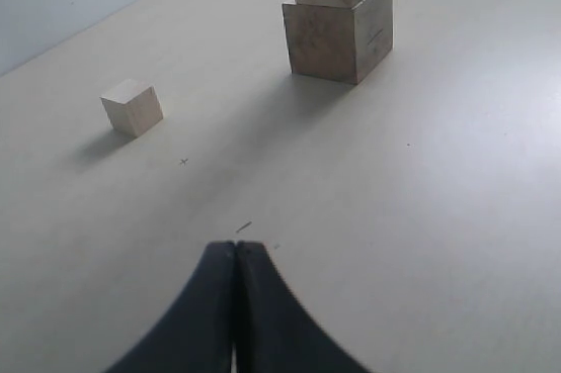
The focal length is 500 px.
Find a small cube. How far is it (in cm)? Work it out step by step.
Position in the image: (133, 107)
Opposite edges: (119, 83), (146, 130)
Size in the image = sqrt((146 - 119)^2 + (130 - 83)^2) = 54 px
Physical size ≈ 5.3 cm
Distance from the camera = focal length * physical size / size in the image = 500 * 5.3 / 54 = 49.1 cm
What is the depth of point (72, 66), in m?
0.658
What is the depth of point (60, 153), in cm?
49.5
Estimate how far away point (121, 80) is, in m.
0.591
